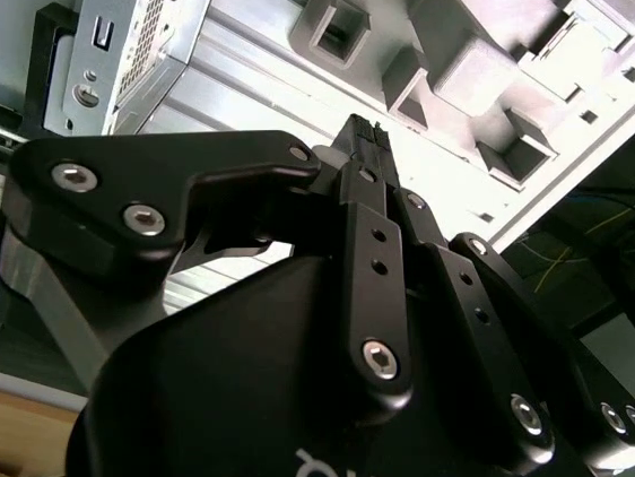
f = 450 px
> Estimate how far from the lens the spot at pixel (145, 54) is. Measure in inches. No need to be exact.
The spot at pixel (145, 54) sits about 10 inches away.
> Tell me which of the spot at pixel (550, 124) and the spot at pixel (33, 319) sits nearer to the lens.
the spot at pixel (33, 319)
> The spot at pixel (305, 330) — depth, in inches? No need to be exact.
It's about 3 inches away.
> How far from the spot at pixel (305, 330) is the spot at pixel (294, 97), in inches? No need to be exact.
Around 12 inches.
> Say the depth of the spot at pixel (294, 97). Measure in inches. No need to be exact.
About 14 inches from the camera.
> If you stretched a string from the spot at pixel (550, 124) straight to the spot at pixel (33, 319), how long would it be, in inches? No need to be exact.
Around 15 inches.
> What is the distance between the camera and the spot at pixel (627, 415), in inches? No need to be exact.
I'd estimate 4 inches.
